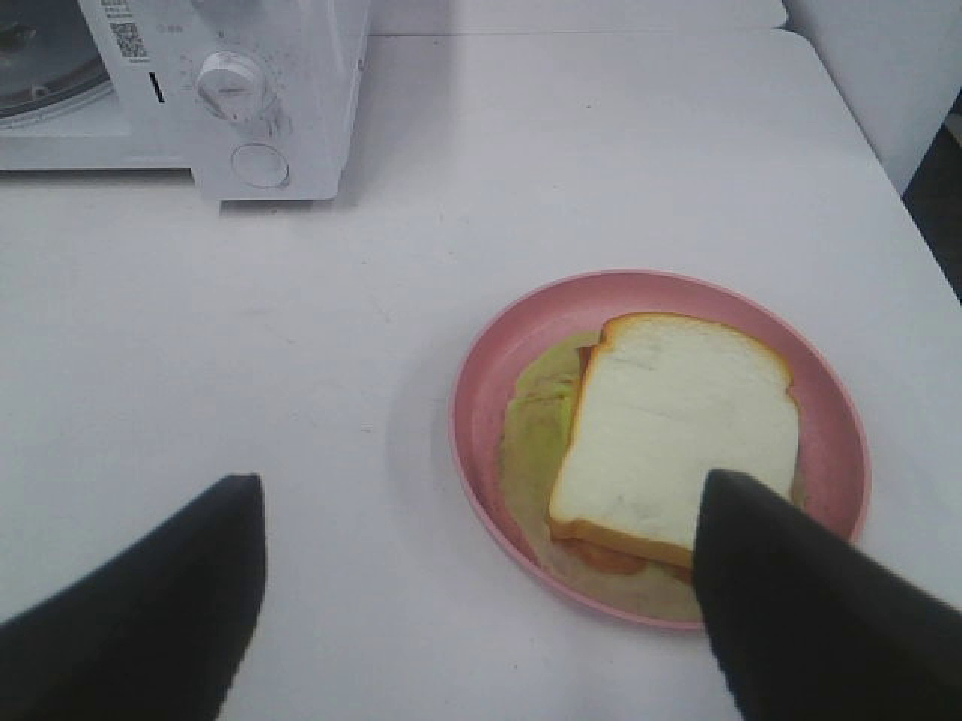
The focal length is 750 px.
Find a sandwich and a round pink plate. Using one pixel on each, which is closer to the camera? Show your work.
Sandwich: pixel (678, 428), depth ≈ 35.8 cm
Round pink plate: pixel (484, 377), depth ≈ 41.8 cm
Comparison: 35.8 < 41.8
Closer: sandwich
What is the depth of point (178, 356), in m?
0.451
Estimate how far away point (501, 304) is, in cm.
47.5
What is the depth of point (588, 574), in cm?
34.8
